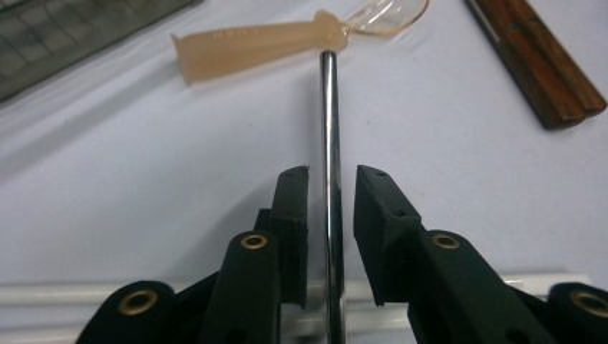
From the camera's viewpoint, the farther of the surface at (506, 131) and the metal chopstick at (329, 129) is the surface at (506, 131).
The 3D distance between the metal chopstick at (329, 129) and the beige plastic spoon at (271, 42) comes to 5.1 cm.
Judging by eye, the beige plastic spoon at (271, 42) is 14.4 cm from the camera.
In camera coordinates, the surface at (293, 116) has a depth of 14.3 cm.
